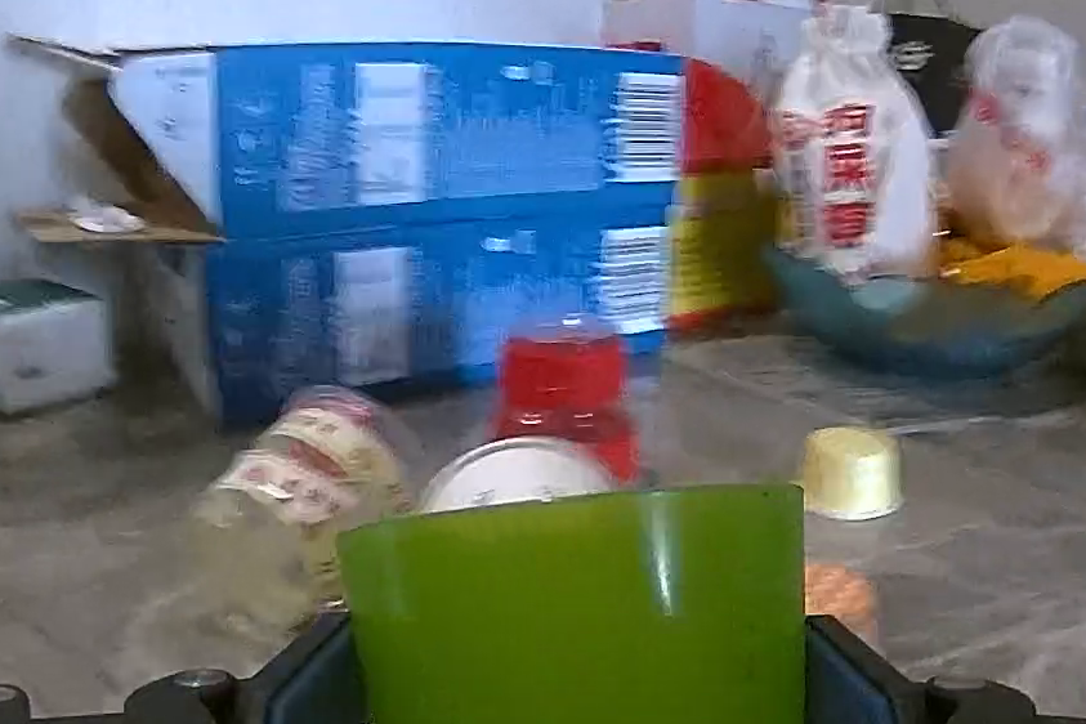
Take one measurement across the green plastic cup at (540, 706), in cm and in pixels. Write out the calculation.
Real span: about 6.0 cm
Endpoints: (371, 710), (802, 700)
Span in the image = sqrt((802 - 371)^2 + (710 - 700)^2) = 431 px
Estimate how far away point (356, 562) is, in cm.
12.6
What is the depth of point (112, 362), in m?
0.56
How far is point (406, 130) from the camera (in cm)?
50.7
